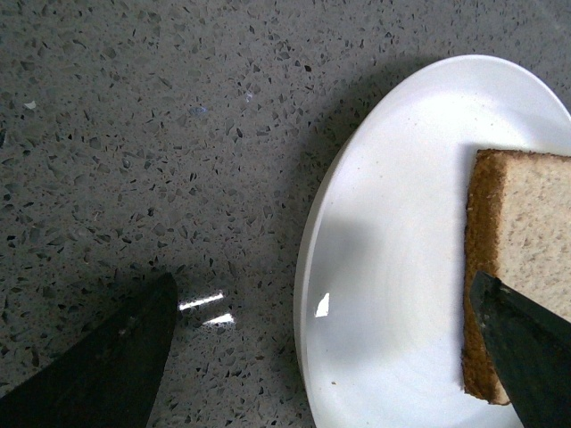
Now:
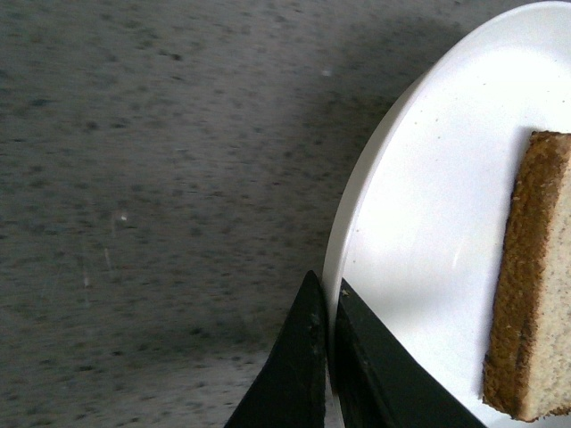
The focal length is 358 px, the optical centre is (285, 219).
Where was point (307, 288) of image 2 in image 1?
on the gripper
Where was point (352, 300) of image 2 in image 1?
on the gripper
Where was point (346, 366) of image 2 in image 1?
on the gripper
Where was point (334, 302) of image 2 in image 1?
on the gripper
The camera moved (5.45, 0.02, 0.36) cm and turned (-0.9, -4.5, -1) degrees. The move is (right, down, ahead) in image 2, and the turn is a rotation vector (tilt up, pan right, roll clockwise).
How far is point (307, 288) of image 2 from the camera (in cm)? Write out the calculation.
Match in image 1: it moves with the camera, so can't triangulate
Estimated depth: about 8.9 cm
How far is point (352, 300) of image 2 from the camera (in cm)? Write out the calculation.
Match in image 1: it moves with the camera, so can't triangulate
Estimated depth: about 8.5 cm
